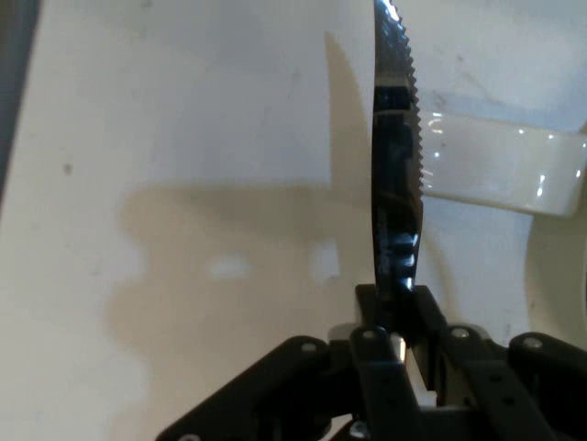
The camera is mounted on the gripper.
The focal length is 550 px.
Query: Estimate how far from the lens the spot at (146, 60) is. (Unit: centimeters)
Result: around 24.0 centimeters
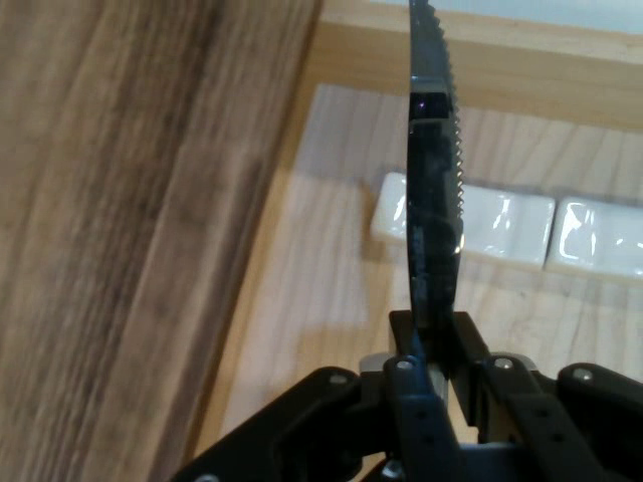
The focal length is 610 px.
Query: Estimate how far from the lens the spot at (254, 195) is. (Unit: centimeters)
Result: around 30.9 centimeters
